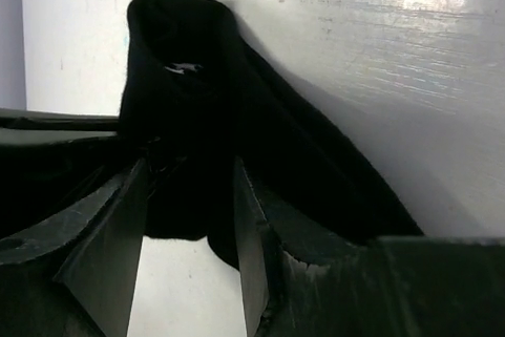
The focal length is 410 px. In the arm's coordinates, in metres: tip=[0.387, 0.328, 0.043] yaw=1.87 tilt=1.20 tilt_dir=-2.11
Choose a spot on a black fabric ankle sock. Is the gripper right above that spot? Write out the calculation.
Black fabric ankle sock: pixel (204, 103)
Spot straight below the gripper: (190, 168)
Gap right in the picture: about 0.005 m
Gap up in the picture: about 0.024 m
Picture right, in the arm's axes = (cos(yaw), sin(yaw)) = (cos(1.87), sin(1.87)) = (-0.295, 0.956)
Picture up, in the arm's axes = (-sin(yaw), cos(yaw)) = (-0.956, -0.295)
Move = gap right * picture right + gap up * picture up = 0.005 * (-0.295, 0.956) + 0.024 * (-0.956, -0.295) = (-0.024, -0.002) m
New position = tip + move = (0.387, 0.328) + (-0.024, -0.002) = (0.363, 0.326) m
Length of the move = sqrt((-0.024)^2 + (-0.002)^2) = 0.024 m
Lined up (within 0.02 m)? 0.024 >= 0.02, so no
